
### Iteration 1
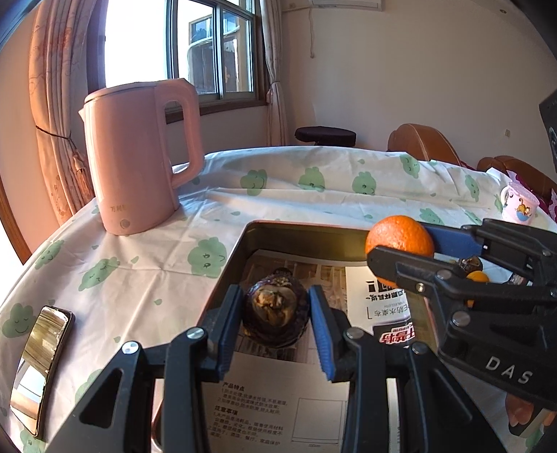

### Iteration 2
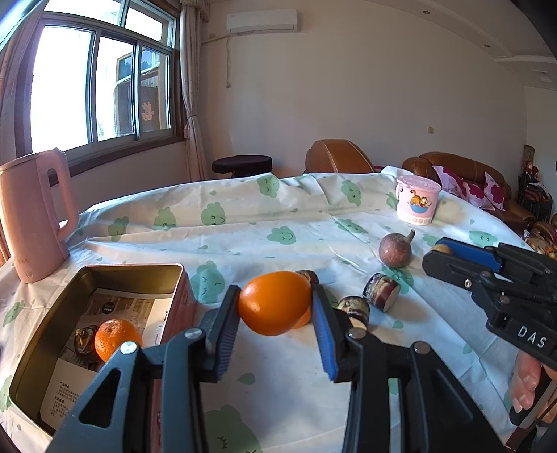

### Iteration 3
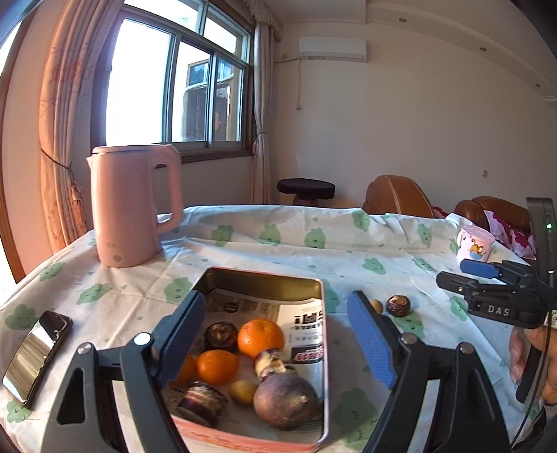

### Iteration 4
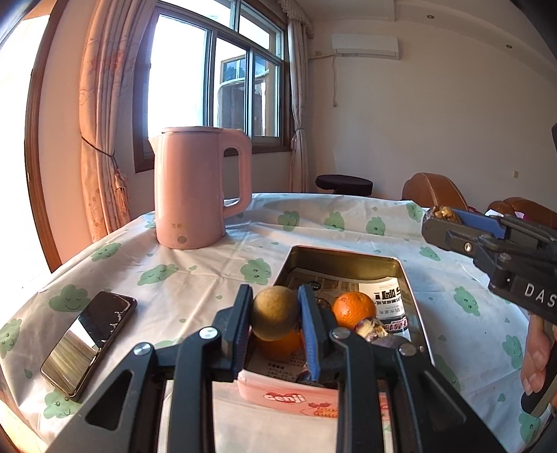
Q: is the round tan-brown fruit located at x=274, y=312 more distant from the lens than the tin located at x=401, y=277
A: no
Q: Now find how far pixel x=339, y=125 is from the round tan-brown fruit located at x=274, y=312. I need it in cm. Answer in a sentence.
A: The segment joining the round tan-brown fruit located at x=274, y=312 and pixel x=339, y=125 has a length of 266.1 centimeters.
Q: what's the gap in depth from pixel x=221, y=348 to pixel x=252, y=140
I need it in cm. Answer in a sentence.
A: The difference in camera distance, pixel x=252, y=140 minus pixel x=221, y=348, is 178.5 centimeters.
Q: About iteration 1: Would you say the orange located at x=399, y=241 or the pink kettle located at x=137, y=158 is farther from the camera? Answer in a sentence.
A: Between the pink kettle located at x=137, y=158 and the orange located at x=399, y=241, the one that lies farther from the camera is the pink kettle.
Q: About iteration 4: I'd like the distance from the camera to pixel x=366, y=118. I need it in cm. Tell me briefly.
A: Pixel x=366, y=118 is at a depth of 217.9 centimeters.
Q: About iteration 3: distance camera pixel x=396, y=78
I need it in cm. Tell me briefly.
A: Pixel x=396, y=78 is at a depth of 186.0 centimeters.
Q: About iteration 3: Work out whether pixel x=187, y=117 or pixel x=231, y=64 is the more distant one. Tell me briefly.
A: For pixel x=187, y=117 versus pixel x=231, y=64, the deeper object is pixel x=231, y=64.
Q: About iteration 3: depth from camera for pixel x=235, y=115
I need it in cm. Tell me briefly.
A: Measured from the camera, pixel x=235, y=115 is 212.0 centimeters away.
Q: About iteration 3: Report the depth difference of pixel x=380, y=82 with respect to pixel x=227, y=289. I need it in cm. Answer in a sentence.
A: The depth offset of pixel x=380, y=82 relative to pixel x=227, y=289 is 166.1 centimeters.
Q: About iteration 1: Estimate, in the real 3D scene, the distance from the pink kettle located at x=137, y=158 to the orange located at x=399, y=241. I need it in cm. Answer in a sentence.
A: As the crow flies, the pink kettle located at x=137, y=158 to the orange located at x=399, y=241 is 30.7 centimeters.
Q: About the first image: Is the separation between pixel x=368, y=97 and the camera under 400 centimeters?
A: yes
